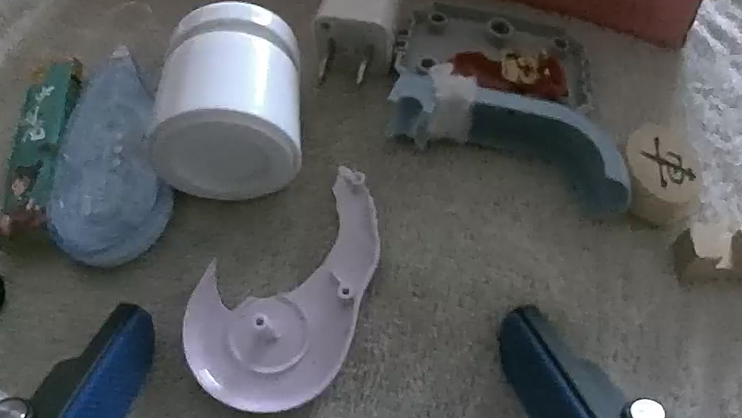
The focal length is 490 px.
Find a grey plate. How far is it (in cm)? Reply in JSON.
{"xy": [489, 30], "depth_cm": 15.9}
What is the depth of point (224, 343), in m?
0.12
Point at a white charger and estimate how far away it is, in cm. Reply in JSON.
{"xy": [354, 16], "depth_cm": 14.5}
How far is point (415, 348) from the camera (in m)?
0.11
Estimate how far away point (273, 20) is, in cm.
13.3
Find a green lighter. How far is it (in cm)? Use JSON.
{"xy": [41, 151], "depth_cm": 14.5}
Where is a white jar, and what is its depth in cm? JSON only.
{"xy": [227, 130], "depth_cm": 11.3}
